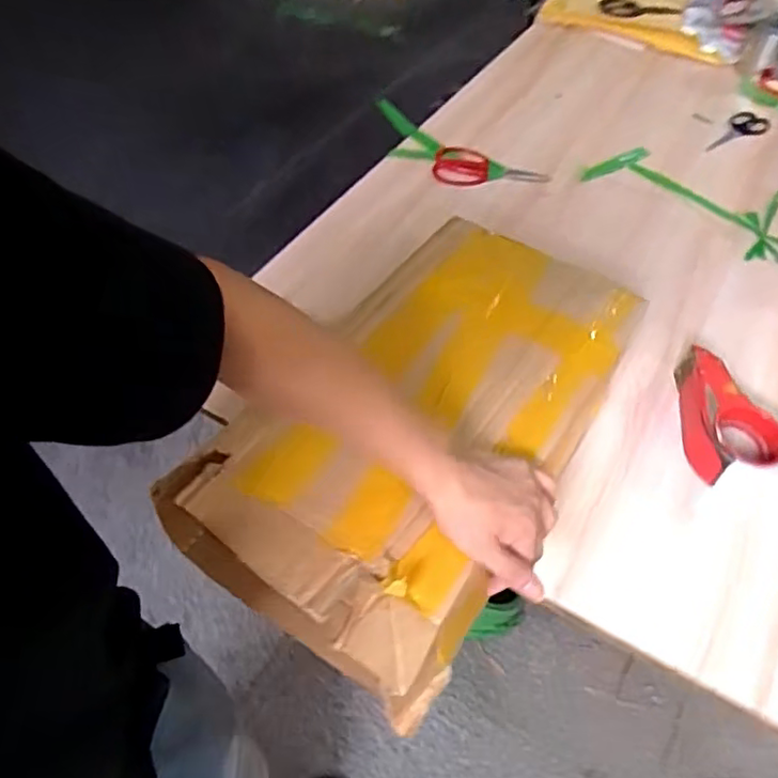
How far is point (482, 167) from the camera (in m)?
1.056
